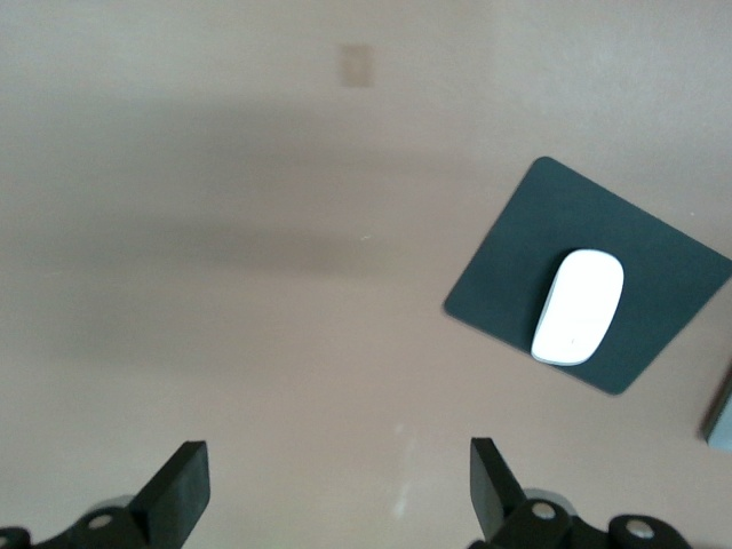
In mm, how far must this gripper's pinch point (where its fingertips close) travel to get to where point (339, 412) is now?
317

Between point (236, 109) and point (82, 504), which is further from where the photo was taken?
point (82, 504)

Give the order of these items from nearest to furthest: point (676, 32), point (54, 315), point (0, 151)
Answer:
point (676, 32)
point (0, 151)
point (54, 315)

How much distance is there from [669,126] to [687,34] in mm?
62

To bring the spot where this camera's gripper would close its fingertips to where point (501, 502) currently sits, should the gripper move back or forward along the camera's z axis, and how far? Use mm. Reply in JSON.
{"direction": "back", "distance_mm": 50}

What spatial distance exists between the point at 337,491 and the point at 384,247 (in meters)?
0.306

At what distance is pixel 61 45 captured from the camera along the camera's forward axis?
34.7 centimetres

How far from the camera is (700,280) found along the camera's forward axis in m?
0.388

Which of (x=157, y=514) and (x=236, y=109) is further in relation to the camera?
(x=236, y=109)

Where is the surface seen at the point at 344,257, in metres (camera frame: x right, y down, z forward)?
(-0.022, -0.019, 0.401)

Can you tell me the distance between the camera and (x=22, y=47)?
349mm

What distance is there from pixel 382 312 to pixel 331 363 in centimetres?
7.8

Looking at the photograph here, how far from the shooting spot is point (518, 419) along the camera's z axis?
460 mm

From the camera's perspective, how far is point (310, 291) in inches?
16.41

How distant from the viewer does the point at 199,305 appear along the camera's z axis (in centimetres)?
43.1

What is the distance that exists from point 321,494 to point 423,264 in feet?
1.020

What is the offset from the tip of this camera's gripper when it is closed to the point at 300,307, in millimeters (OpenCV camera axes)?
(-56, -36, 260)

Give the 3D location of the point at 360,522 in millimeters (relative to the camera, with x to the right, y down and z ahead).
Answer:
(-11, 294, 534)

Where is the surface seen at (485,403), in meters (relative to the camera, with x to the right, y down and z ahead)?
(0.119, 0.127, 0.454)

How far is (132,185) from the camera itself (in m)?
0.388

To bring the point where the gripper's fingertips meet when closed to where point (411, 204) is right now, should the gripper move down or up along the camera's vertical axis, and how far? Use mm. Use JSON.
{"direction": "up", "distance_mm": 126}

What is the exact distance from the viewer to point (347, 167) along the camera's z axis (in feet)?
1.213

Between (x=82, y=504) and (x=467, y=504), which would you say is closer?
(x=467, y=504)

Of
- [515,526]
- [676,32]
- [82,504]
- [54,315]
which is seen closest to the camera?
[515,526]

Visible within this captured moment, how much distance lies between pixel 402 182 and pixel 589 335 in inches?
8.42

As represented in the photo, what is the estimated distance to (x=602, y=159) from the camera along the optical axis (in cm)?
35.5

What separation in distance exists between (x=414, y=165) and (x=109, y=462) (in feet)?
1.615
